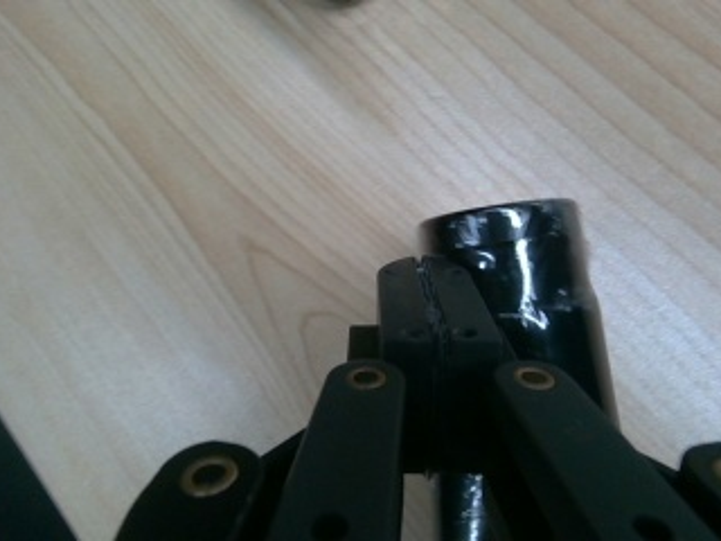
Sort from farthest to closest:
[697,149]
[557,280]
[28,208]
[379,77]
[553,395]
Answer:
[28,208]
[379,77]
[697,149]
[557,280]
[553,395]

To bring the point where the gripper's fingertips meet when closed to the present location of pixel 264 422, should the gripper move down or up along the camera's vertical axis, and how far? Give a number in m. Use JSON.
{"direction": "down", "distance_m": 0.039}

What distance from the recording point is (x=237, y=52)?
165 mm

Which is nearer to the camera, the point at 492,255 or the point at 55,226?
the point at 492,255

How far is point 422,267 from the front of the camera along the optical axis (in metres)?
0.111

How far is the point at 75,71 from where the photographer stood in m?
0.178

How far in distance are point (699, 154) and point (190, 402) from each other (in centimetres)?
16.3

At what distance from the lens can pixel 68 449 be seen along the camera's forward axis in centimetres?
15.9

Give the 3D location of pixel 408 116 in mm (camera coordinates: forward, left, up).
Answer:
(149, -15, 47)

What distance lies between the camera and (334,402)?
6.6cm

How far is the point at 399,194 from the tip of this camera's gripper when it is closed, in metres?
0.045

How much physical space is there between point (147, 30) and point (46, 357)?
0.117 metres

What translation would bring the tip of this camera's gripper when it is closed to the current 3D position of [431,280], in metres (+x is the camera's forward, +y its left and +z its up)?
(-0.016, -0.001, 0.004)

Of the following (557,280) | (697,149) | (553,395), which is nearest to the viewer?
(553,395)

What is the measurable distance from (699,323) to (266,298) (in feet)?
0.395

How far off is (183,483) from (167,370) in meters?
0.109

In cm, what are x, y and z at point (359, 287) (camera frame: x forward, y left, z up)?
(14.5, 0.0, -0.5)

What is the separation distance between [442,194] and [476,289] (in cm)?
5.7

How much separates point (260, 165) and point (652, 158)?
4.55 inches

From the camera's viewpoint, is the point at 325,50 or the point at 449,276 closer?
the point at 449,276

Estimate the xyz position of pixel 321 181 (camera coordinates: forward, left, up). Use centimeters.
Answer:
(15.2, 1.2, 2.8)

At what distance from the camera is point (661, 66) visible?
13.5 cm

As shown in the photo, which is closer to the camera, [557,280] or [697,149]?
[557,280]

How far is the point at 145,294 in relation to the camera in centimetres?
16.0

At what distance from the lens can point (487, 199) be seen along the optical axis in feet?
0.461

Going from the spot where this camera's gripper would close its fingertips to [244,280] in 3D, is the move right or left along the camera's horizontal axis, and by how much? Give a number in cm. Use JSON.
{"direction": "left", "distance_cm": 4.9}

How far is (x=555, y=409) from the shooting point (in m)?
0.063
